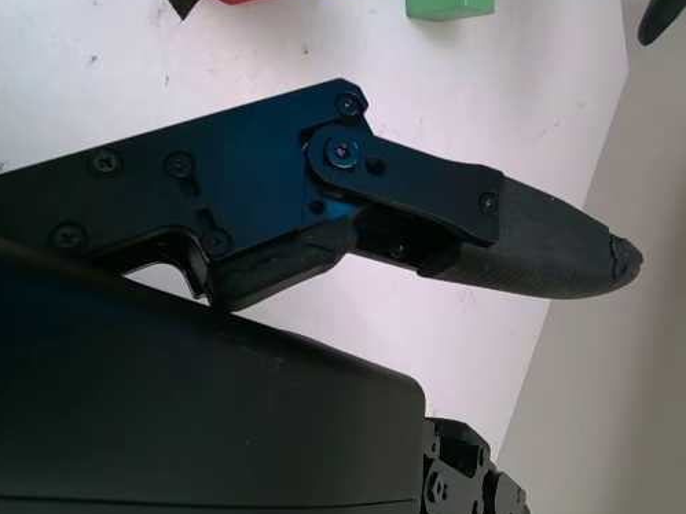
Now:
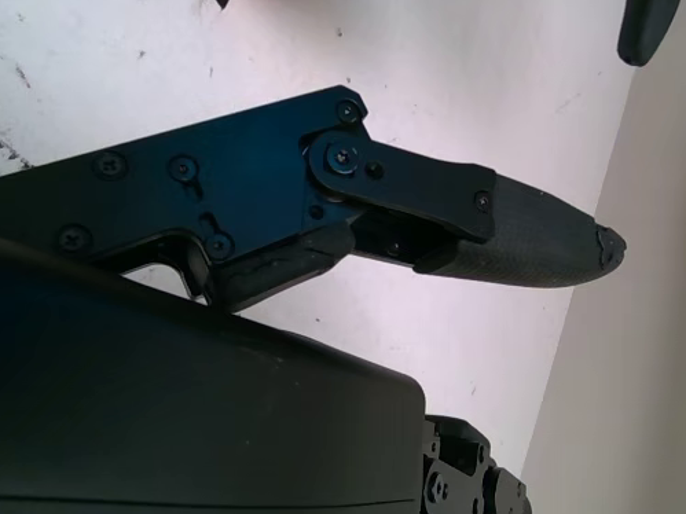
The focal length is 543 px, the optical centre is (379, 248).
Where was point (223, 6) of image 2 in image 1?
[183, 17]
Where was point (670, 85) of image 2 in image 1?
[652, 121]
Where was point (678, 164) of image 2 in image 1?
[657, 198]
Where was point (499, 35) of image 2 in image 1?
[475, 62]
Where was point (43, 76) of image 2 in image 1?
out of view
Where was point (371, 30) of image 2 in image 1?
[340, 50]
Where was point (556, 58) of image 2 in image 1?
[534, 88]
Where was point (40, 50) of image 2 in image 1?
out of view
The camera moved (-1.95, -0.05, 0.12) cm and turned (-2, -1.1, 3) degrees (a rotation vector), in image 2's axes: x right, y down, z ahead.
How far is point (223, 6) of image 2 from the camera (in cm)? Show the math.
Same point in image 1: (183, 17)
Lens distortion: small
Corrected for the turn = (183, 17) rotated by (2, 1.1, -3) degrees = (179, 6)
Shift in x = 179 − 223 = -44 px
Pixels from centre = 179 − 379 = -200 px
Depth = (focal length × move right − pixels from centre × move ahead) ÷ shift = (543 × (-1.95) − (-200) × 0.12) ÷ (-44) = (-1058.85 − (-24)) ÷ (-44) = -1034.85 ÷ (-44) = 23.5 cm
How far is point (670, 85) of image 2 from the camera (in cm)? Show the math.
Same point in image 1: (652, 121)
Lens distortion: small
Corrected for the turn = (652, 121) rotated by (2, 1.1, -3) degrees = (660, 85)
Shift in x = 660 − 670 = -10 px
Pixels from centre = 660 − 379 = 281 px
Depth = (focal length × move right − pixels from centre × move ahead) ÷ shift = (543 × (-1.95) − 281 × 0.12) ÷ (-10) = (-1058.85 − 33.72) ÷ (-10) = -1092.57 ÷ (-10) = 109.3 cm
